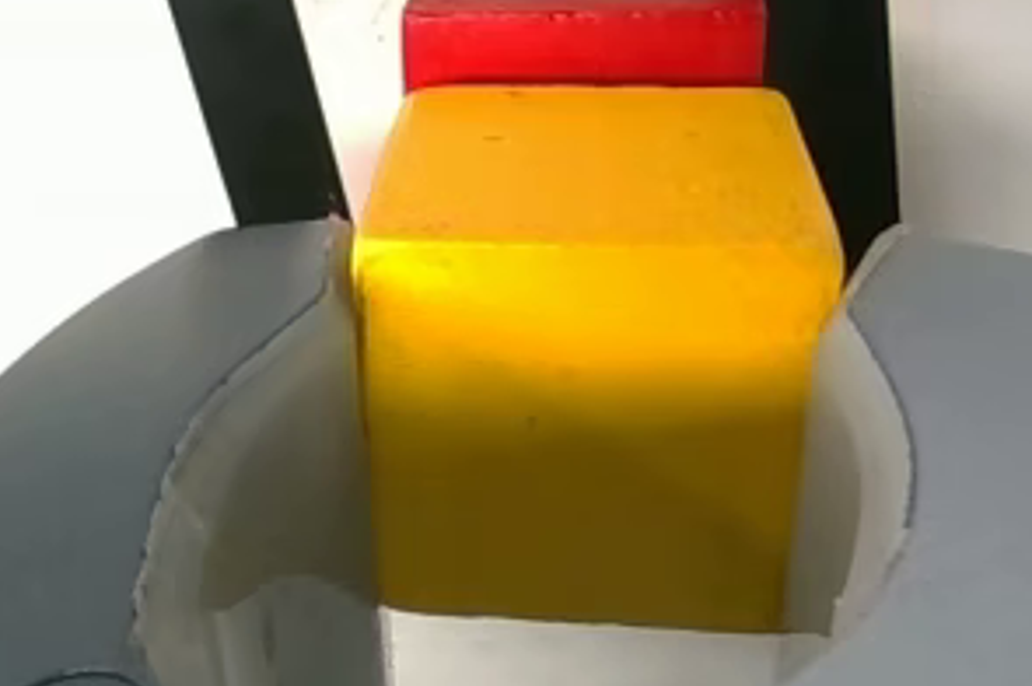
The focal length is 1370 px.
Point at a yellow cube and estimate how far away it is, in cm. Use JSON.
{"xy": [599, 271], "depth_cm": 10.9}
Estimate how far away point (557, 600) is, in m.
0.12
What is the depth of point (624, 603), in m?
0.12
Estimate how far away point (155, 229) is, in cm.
21.7
